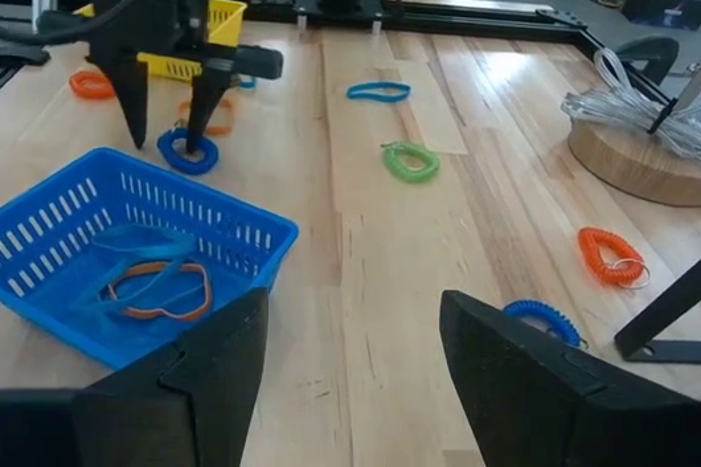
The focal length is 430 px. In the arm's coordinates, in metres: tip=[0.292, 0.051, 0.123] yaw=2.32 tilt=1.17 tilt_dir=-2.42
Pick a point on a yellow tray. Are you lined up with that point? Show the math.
Yellow tray: at (171, 69)
Spot straight below the gripper: below the image
Offset right in the image ≈ -0.166 m
Offset up in the image ≈ 0.388 m
Image right, in the arm's axes = (cos(yaw), sin(yaw)) = (cos(2.32), sin(2.32)) = (-0.681, 0.732)
Image up, in the arm's axes = (-sin(yaw), cos(yaw)) = (-0.732, -0.681)
Move = offset right × image right + offset up × image up = -0.166 × (-0.681, 0.732) + 0.388 × (-0.732, -0.681) = (-0.171, -0.386) m
Target = tip + move = (0.292, 0.051) + (-0.171, -0.386) = (0.121, -0.335) m
Length of the move = √((-0.171)² + (-0.386)²) = 0.422 m
Lined up (within 0.02 m)? 0.422 ≥ 0.02, so no
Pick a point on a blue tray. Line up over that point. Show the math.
Blue tray: at (24, 254)
Spot straight below the gripper: below the image
Offset right in the image ≈ -0.180 m
Offset up in the image ≈ 0.106 m
Image right, in the arm's axes = (cos(yaw), sin(yaw)) = (cos(2.32), sin(2.32)) = (-0.681, 0.732)
Image up, in the arm's axes = (-sin(yaw), cos(yaw)) = (-0.732, -0.681)
Move = offset right × image right + offset up × image up = -0.180 × (-0.681, 0.732) + 0.106 × (-0.732, -0.681) = (0.045, -0.204) m
Target = tip + move = (0.292, 0.051) + (0.045, -0.204) = (0.337, -0.153) m
Length of the move = √(0.045² + (-0.204)²) = 0.209 m
Already lined up (within 0.02 m)? 0.209 ≥ 0.02, so no
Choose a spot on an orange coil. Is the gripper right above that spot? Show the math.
Orange coil: at (620, 274)
Spot straight below the gripper: below the image
Offset right in the image ≈ 0.215 m
Offset up in the image ≈ 0.134 m
Image right, in the arm's axes = (cos(yaw), sin(yaw)) = (cos(2.32), sin(2.32)) = (-0.681, 0.732)
Image up, in the arm's axes = (-sin(yaw), cos(yaw)) = (-0.732, -0.681)
Move = offset right × image right + offset up × image up = 0.215 × (-0.681, 0.732) + 0.134 × (-0.732, -0.681) = (-0.245, 0.066) m
Target = tip + move = (0.292, 0.051) + (-0.245, 0.066) = (0.047, 0.117) m
Length of the move = √((-0.245)² + 0.066²) = 0.254 m
Lined up (within 0.02 m)? 0.254 ≥ 0.02, so no
